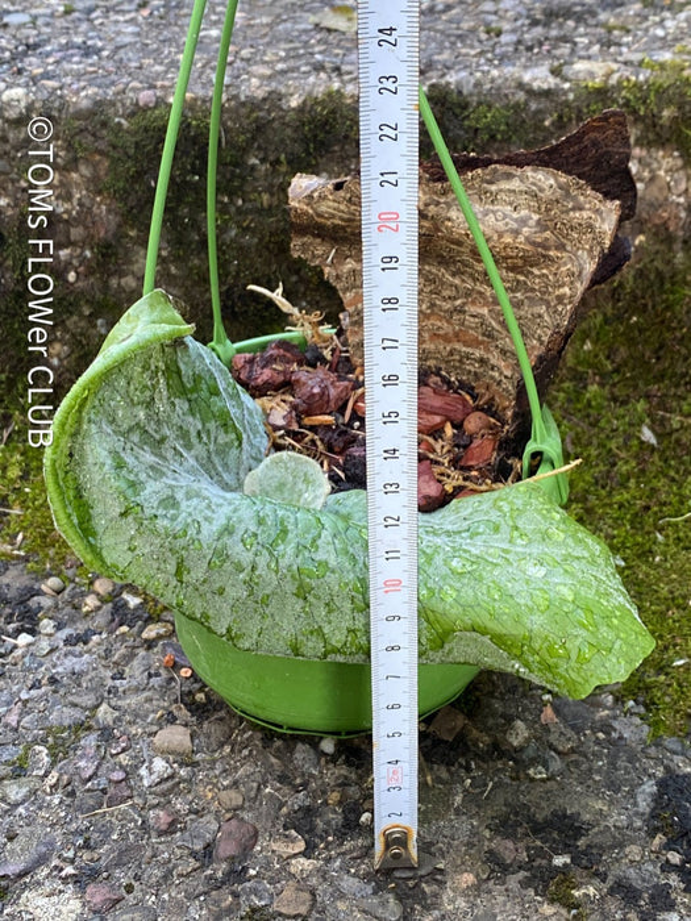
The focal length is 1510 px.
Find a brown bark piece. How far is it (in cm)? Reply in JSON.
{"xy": [521, 245], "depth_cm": 50.1}
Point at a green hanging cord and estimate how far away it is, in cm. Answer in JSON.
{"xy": [538, 415], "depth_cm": 47.4}
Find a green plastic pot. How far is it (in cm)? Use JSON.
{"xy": [302, 684], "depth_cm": 48.2}
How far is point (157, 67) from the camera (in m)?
0.667
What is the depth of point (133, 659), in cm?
56.4
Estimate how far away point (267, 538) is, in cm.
43.8
